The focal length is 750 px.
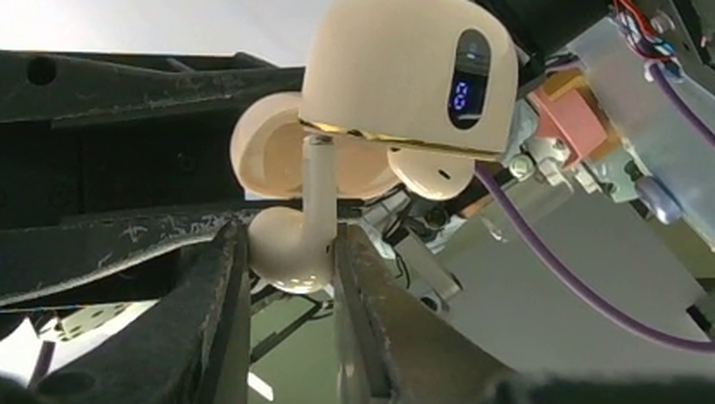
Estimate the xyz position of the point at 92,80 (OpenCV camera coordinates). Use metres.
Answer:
(-0.068, -0.031, 0.184)

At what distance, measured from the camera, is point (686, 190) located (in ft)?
2.642

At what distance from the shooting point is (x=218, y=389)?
2.67 inches

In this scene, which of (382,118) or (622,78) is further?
(622,78)

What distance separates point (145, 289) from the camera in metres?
0.214

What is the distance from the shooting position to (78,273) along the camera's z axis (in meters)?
0.182

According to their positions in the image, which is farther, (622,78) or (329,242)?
(622,78)

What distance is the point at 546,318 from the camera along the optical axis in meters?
2.139

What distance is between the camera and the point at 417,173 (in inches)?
5.94

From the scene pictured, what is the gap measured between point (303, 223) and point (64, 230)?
0.077 metres

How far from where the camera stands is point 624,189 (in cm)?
101.4

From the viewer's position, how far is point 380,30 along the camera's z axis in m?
0.126

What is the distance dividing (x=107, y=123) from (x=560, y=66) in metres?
0.738

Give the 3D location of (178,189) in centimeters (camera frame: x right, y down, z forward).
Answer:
(-5.3, -0.4, 21.8)

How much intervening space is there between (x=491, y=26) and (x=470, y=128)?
1.8 centimetres

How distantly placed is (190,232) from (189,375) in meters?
0.103

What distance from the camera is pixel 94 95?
0.184 m

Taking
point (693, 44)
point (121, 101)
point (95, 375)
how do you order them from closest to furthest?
point (95, 375), point (121, 101), point (693, 44)

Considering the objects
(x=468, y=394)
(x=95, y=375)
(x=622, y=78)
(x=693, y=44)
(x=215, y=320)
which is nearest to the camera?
(x=468, y=394)

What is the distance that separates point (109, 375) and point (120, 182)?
0.148 meters

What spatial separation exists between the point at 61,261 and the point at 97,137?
0.041 metres

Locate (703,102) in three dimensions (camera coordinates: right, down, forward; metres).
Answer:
(0.221, -0.065, 0.493)
